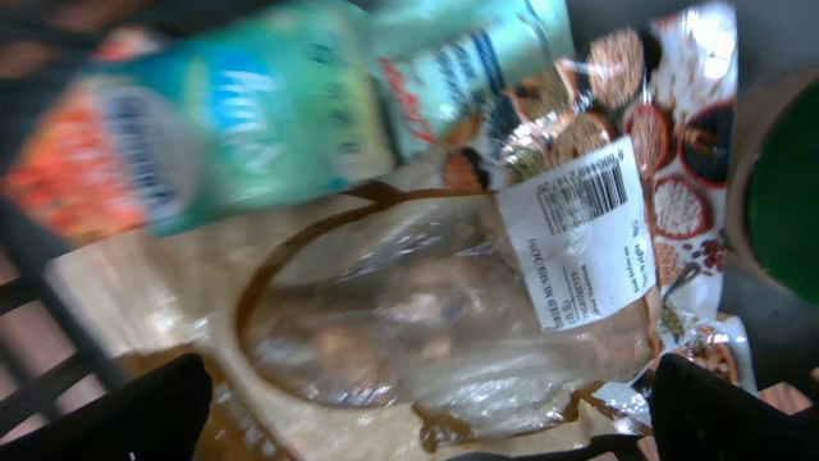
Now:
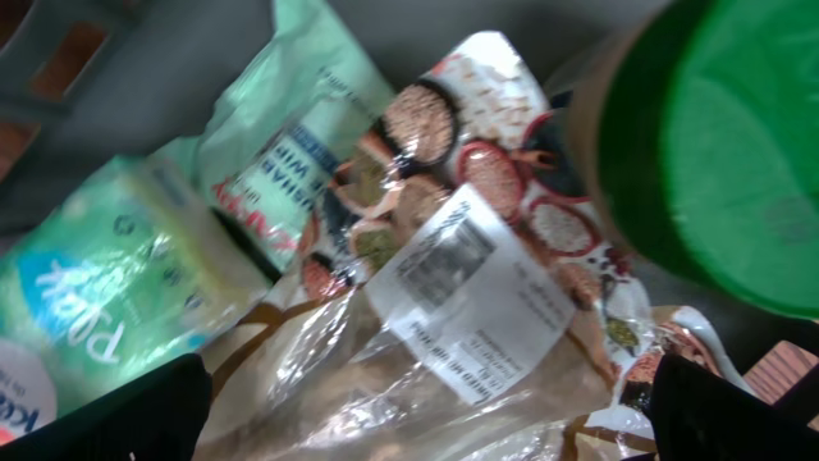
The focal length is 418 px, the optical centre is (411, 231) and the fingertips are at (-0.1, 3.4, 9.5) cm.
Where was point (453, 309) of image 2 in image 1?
[572, 239]
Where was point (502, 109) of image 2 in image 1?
[695, 81]
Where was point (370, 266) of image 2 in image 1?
[508, 178]
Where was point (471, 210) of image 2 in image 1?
[623, 160]
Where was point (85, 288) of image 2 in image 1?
[266, 98]
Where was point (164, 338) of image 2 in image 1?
[309, 170]
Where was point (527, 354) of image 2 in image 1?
[608, 302]
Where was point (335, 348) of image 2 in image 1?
[445, 240]
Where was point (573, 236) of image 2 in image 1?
[684, 219]
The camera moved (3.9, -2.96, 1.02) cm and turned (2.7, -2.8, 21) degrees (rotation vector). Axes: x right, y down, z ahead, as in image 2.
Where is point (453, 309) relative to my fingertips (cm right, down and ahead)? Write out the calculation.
Match in image 1: (572, 239)
Lens distortion: small
With the camera's turn undone = (572, 239) rotated by (-2.7, 2.8, -21) degrees = (591, 196)
Parallax in x = 591 − 453 = 138 px
Pixels from centre = 591 − 411 = 180 px
Depth = (focal length × move right − pixels from centre × move ahead) / parallax = (418 × 3.9 − 180 × 1.02) / 138 = (1630.2 − 183.6) / 138 = 1446.6 / 138 = 10.5 cm
Right of the camera = (x − centre x) × depth / focal length = (453 − 411) × 10.5 / 418 = 1.1 cm
Down from the camera = (y − centre y) × depth / focal length = (309 − 231) × 10.5 / 418 = 2.0 cm
Offset = (right, down, depth) − fingertips = (1.1, 2.0, 10.5) − (-0.1, 3.4, 9.5) = (1.2, -1.4, 1.0) cm
Would the fingertips close on that exact spot? maybe
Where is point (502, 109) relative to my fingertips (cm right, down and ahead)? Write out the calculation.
Match in image 1: (695, 81)
Lens distortion: small
With the camera's turn undone = (695, 81) rotated by (-2.7, 2.8, -21) degrees = (648, 3)
Parallax in x = 648 − 502 = 146 px
Pixels from centre = 648 − 411 = 237 px
Depth = (focal length × move right − pixels from centre × move ahead) / parallax = (418 × 3.9 − 237 × 1.02) / 146 = (1630.2 − 241.74) / 146 = 1388.46 / 146 = 9.5 cm
Right of the camera = (x − centre x) × depth / focal length = (502 − 411) × 9.5 / 418 = 2.1 cm
Down from the camera = (y − centre y) × depth / focal length = (109 − 231) × 9.5 / 418 = -2.8 cm
Offset = (right, down, depth) − fingertips = (2.1, -2.8, 9.5) − (-0.1, 3.4, 9.5) = (2.2, -6.2, 0.0) cm
Would the fingertips close on that exact spot? no
